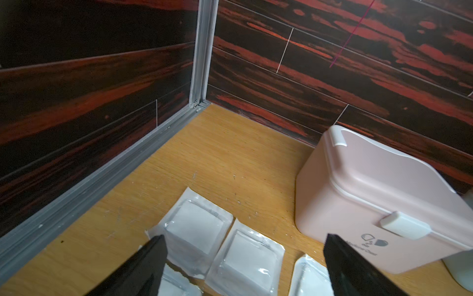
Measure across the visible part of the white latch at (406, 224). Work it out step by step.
True size ≈ 3.1 cm
Edge pixels: (401, 236), (410, 216)
Size in pixels = √((410 − 401)² + (236 − 216)²) = 22 px
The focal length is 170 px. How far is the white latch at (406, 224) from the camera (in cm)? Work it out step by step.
Distance = focal length × true size / size in pixels = 170 × 3.1 / 22 = 24.0 cm
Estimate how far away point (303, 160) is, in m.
0.478
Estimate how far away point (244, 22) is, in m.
0.450
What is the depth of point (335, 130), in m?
0.302
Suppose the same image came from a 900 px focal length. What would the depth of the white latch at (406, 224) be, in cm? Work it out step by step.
Distance = focal length × true size / size in pixels = 900 × 3.1 / 22 = 126.8 cm
